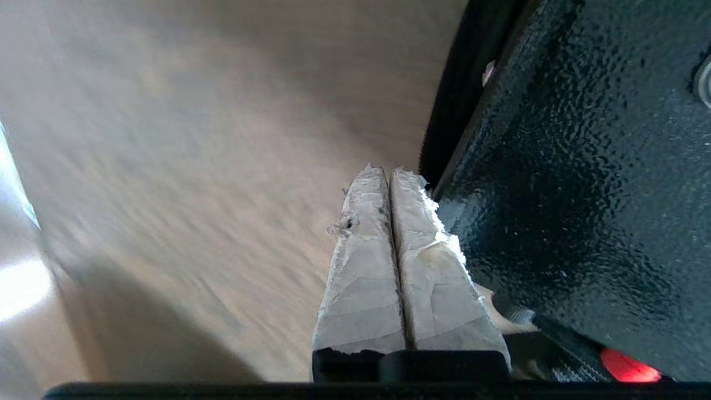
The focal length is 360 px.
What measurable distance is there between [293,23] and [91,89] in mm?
211

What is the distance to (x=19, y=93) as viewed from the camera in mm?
349

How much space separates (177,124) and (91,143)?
0.373 ft

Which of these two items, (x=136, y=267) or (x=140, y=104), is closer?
(x=140, y=104)

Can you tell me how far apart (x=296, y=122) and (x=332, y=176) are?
50 millimetres

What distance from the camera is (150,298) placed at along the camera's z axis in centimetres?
43.3

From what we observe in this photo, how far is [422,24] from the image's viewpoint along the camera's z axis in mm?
221

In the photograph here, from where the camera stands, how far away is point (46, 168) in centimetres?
38.5

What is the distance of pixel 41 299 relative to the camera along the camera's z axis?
512mm

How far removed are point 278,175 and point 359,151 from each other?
0.077 meters

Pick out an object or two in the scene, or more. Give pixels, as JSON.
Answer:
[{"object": "black textured case", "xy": [583, 166]}]

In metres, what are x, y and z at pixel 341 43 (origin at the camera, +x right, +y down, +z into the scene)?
(-0.010, -0.106, 0.240)

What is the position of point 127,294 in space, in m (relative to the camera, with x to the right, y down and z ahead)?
(-0.286, 0.115, 0.445)

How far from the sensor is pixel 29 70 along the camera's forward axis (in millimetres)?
333

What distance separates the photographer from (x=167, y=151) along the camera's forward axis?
0.325 meters

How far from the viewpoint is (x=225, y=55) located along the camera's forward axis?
26.8 centimetres

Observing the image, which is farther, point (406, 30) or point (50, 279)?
point (50, 279)

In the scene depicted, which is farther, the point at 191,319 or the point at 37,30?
the point at 191,319
